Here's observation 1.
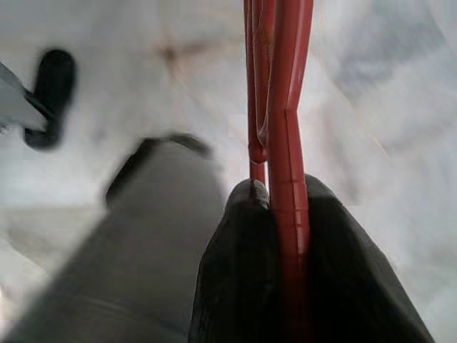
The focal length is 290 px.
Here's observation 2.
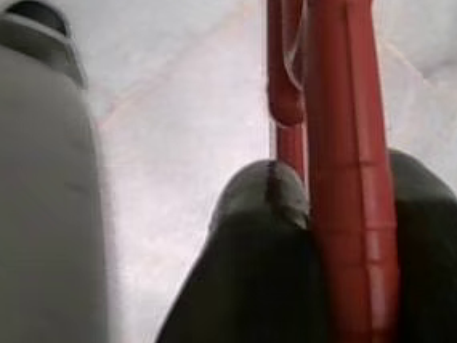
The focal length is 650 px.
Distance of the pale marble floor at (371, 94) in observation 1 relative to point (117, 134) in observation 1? In the real scene, point (117, 134) in observation 1 and the pale marble floor at (371, 94) in observation 1 are separated by 571 mm, point to point.
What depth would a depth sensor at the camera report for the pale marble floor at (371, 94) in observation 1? Looking through the camera, the pale marble floor at (371, 94) in observation 1 is about 661 mm away.
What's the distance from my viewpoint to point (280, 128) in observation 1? The estimated depth of point (280, 128) in observation 1 from the camera is 64 mm.
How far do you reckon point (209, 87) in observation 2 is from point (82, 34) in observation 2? Measured in 3D, the distance from point (209, 87) in observation 2 to point (82, 34) in observation 2 is 127 mm.
